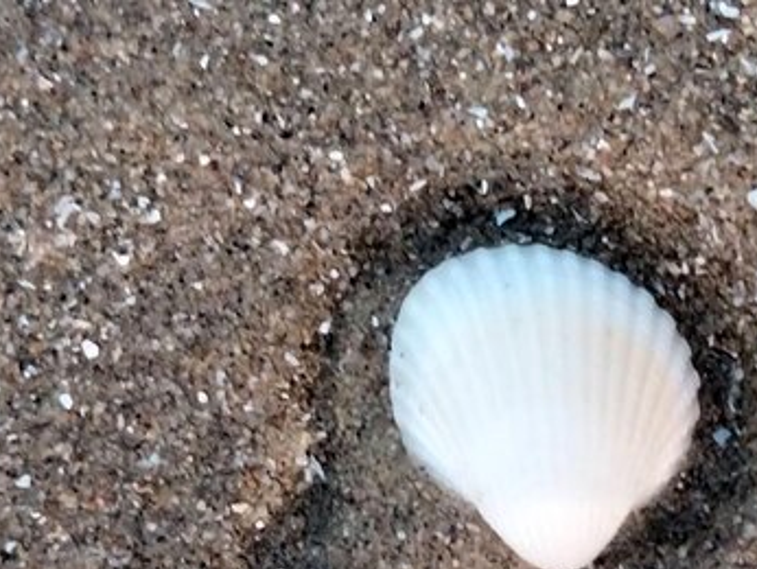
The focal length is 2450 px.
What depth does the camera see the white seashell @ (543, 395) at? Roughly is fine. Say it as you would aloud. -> two hundred eighteen millimetres
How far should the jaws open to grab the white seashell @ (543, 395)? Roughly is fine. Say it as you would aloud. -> twenty-eight millimetres
